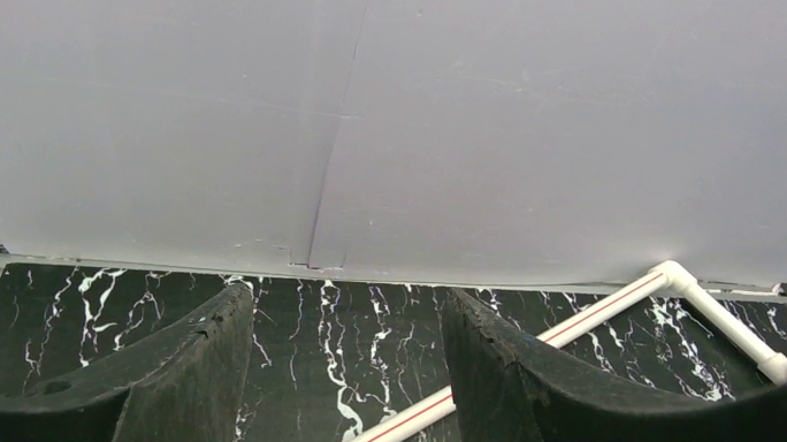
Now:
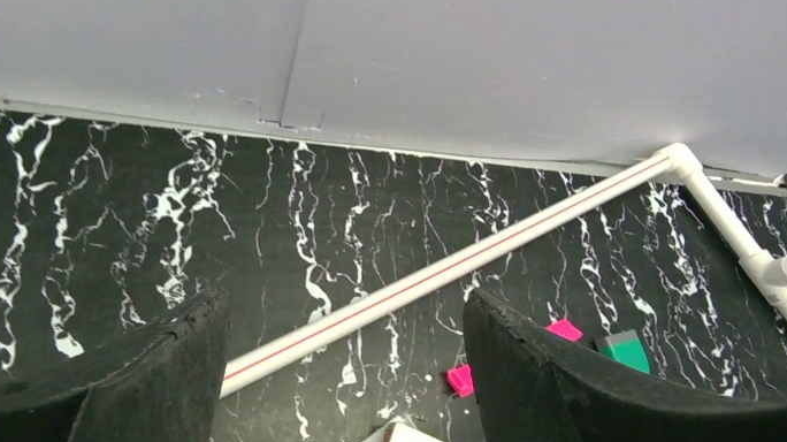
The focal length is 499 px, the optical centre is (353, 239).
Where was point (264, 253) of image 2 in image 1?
[297, 378]
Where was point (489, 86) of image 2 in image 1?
[485, 220]
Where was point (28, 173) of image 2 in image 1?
[93, 316]
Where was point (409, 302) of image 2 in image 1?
[436, 418]
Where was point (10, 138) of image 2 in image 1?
[81, 288]
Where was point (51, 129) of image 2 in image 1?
[114, 279]
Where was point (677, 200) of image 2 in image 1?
[680, 312]
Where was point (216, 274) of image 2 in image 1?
[255, 399]
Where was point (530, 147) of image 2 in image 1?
[533, 273]
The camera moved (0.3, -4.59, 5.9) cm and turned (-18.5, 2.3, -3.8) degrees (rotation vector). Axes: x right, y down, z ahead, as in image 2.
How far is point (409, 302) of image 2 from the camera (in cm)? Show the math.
Same point in image 1: (436, 418)
Lens distortion: small
Corrected for the turn = (436, 418) rotated by (18.5, -2.3, 3.8) degrees = (405, 253)
Shift in y = 253 - 302 = -49 px
Pixels from centre = 253 - 239 = 14 px
Depth = (focal length * move down - pixels from centre * move ahead) / shift = (499 * (-4.59) - 14 * 5.9) / (-49) = (-2290.41 - 82.6) / (-49) = -2373.01 / (-49) = 48.4 cm
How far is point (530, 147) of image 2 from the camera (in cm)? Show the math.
Same point in image 1: (533, 273)
Lens distortion: small
Corrected for the turn = (533, 273) rotated by (18.5, -2.3, 3.8) degrees = (518, 121)
Shift in y = 121 - 147 = -26 px
Pixels from centre = 121 - 239 = -118 px
Depth = (focal length * move down - pixels from centre * move ahead) / shift = (499 * (-4.59) - (-118) * 5.9) / (-26) = (-2290.41 - (-696.2)) / (-26) = -1594.21 / (-26) = 61.3 cm
